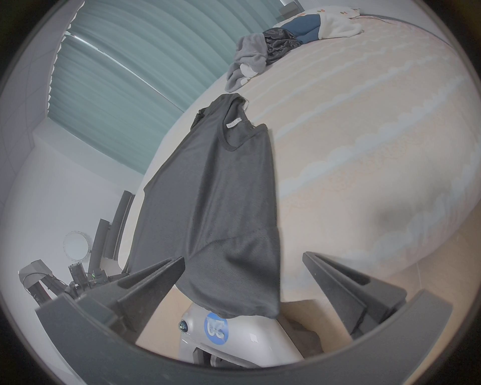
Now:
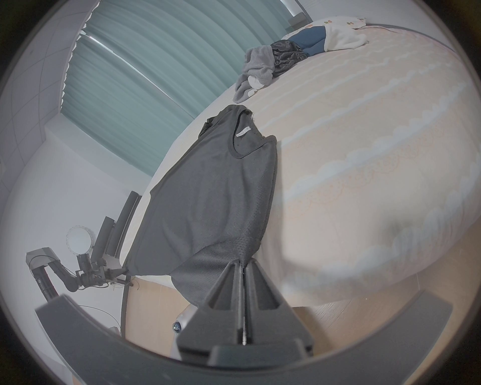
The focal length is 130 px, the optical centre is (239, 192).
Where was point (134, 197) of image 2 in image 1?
[127, 197]
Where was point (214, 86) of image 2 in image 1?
[204, 78]
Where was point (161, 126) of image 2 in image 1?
[150, 122]
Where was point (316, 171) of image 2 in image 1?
[324, 157]
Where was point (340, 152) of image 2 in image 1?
[348, 138]
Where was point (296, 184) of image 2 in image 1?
[304, 172]
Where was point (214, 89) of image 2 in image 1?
[203, 81]
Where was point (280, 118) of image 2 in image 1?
[279, 104]
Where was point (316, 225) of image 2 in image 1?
[330, 214]
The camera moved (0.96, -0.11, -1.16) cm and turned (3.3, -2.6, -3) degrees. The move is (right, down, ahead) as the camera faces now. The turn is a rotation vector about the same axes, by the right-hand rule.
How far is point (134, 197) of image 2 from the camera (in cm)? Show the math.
In image 1: (127, 197)
Lens distortion: too large to triangulate
Depth ≈ 191.8 cm
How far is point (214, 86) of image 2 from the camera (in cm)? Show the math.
In image 1: (204, 78)
Lens distortion: too large to triangulate
Depth ≈ 124.0 cm
